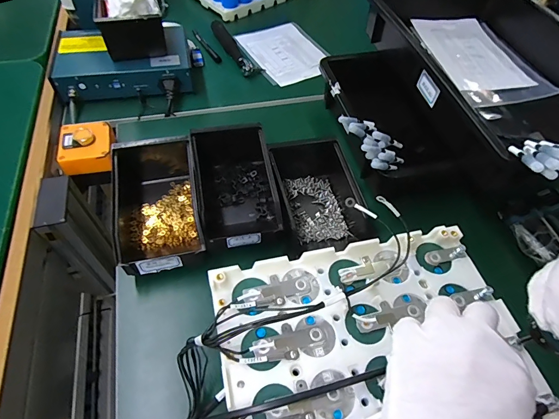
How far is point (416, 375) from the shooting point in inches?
8.04

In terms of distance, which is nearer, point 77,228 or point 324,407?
point 324,407

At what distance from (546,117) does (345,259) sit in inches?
17.84

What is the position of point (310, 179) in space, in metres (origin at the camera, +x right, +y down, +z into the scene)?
(0.049, -0.047, 0.550)

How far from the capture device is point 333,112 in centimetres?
63.4

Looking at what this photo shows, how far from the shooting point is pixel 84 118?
2.008 ft

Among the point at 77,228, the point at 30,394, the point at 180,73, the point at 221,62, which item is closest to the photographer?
the point at 30,394

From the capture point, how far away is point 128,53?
61.3cm

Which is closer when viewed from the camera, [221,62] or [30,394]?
[30,394]

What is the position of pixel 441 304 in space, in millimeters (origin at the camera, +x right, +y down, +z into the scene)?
(109, 64, 236)

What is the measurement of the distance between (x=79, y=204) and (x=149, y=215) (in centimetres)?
10.9

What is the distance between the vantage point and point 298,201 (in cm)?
52.7

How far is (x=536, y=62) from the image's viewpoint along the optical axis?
0.664 meters

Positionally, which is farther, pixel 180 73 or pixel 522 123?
pixel 180 73

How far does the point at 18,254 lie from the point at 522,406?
500 mm

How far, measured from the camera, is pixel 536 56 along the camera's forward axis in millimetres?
655

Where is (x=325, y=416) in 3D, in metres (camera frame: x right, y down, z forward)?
(0.032, 0.144, 0.245)

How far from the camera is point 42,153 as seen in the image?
0.520m

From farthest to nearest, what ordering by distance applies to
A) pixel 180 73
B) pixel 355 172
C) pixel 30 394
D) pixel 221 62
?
pixel 221 62, pixel 180 73, pixel 355 172, pixel 30 394

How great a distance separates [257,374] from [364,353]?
0.083m

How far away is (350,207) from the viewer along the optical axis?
51.8 cm

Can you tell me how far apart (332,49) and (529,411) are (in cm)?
73.0
